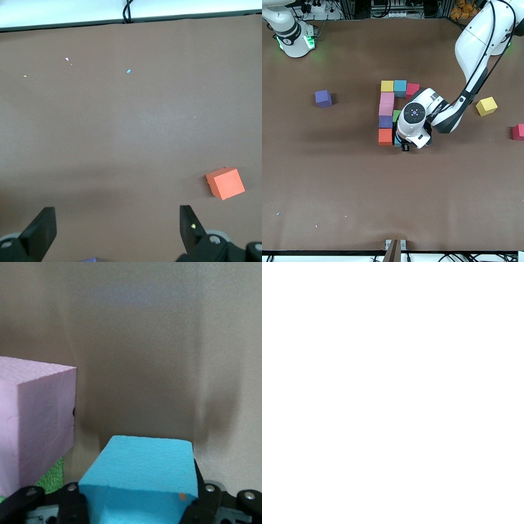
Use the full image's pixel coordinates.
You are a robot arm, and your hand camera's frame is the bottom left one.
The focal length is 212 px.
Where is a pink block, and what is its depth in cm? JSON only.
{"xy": [27, 426], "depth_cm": 10.5}
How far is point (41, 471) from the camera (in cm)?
12.3
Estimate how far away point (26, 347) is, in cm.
14.8
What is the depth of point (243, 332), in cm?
13.5
